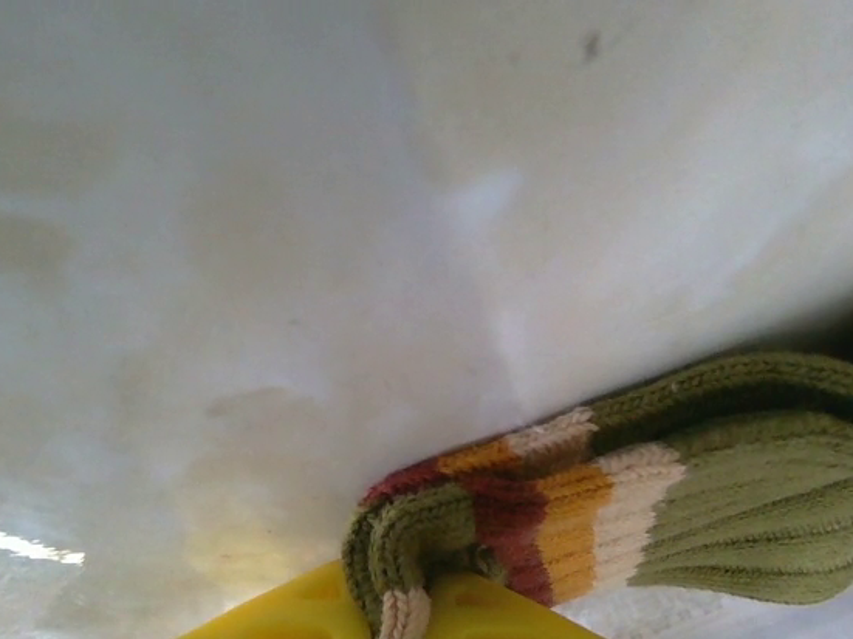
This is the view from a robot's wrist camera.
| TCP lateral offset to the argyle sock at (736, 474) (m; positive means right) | 0.05 |
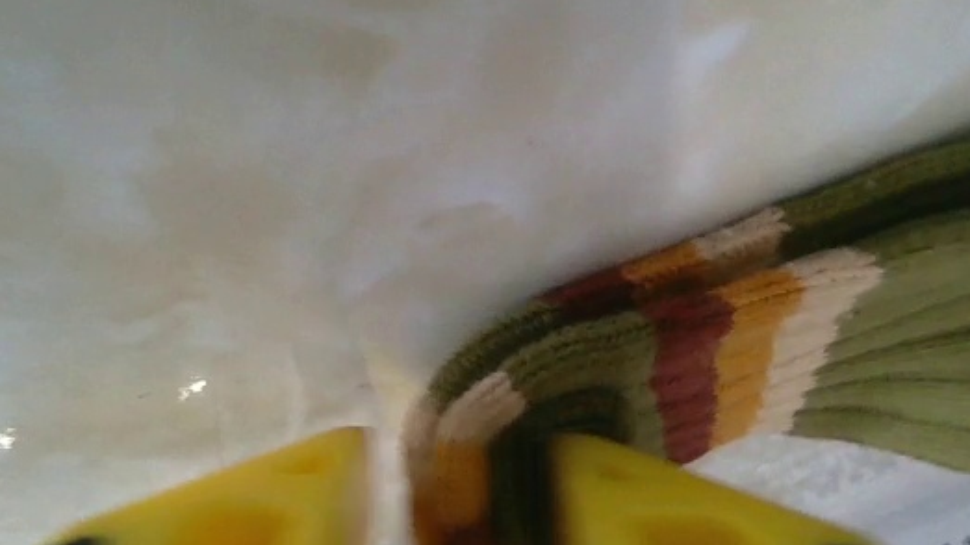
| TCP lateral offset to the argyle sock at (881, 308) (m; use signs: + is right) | 0.06 |
